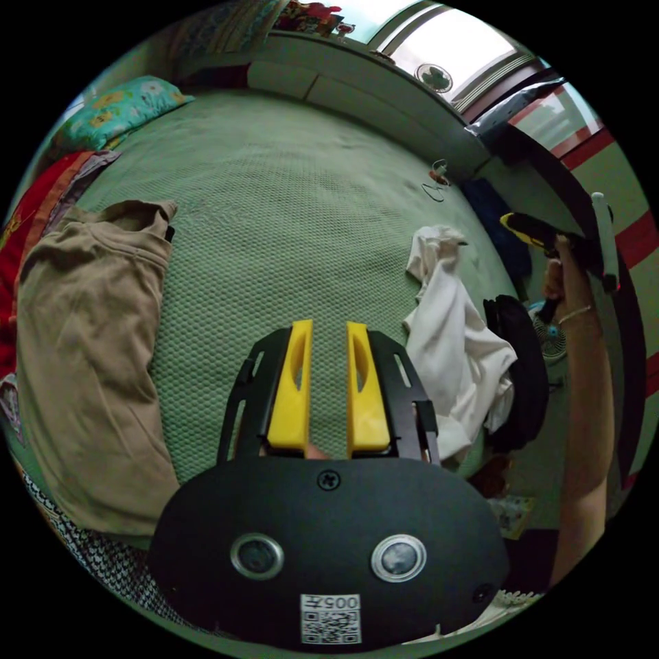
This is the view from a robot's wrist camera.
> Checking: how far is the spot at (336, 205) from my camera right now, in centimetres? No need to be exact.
32 centimetres
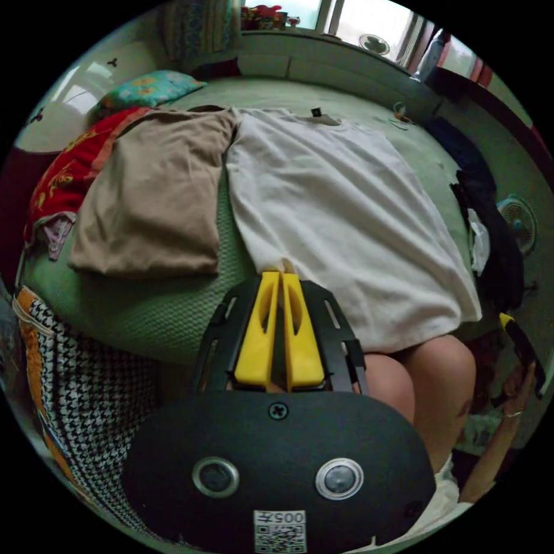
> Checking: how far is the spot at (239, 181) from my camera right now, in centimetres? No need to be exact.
23 centimetres
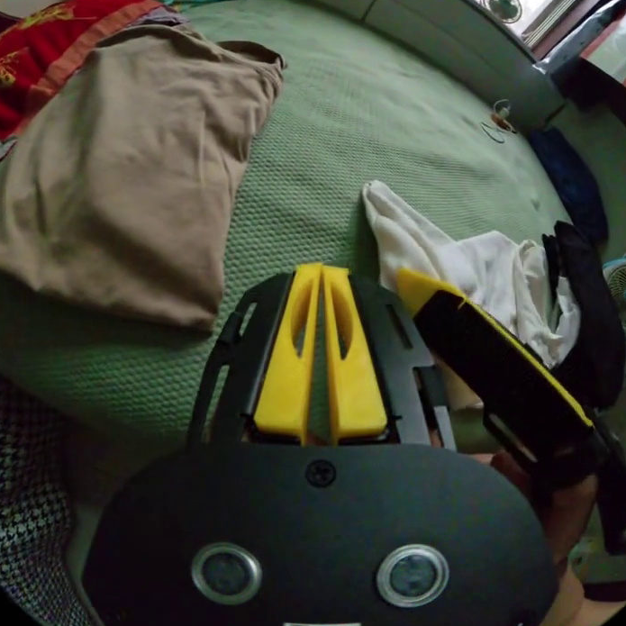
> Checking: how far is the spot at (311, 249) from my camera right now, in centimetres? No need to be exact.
26 centimetres
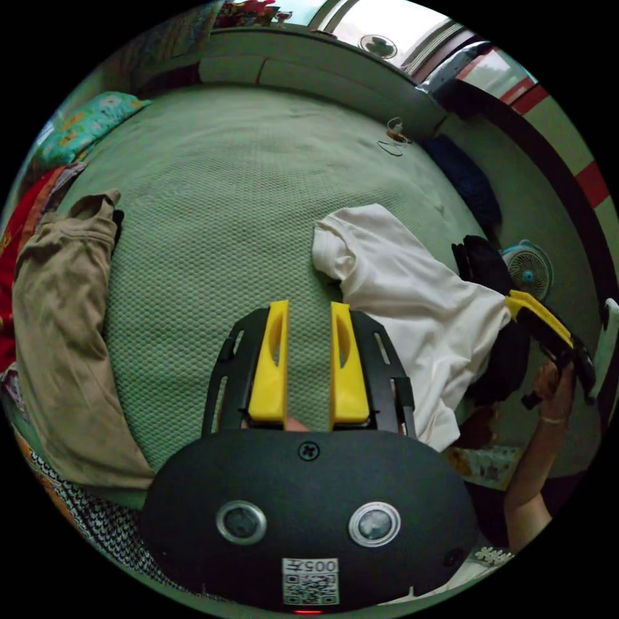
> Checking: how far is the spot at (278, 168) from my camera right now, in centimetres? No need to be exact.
27 centimetres
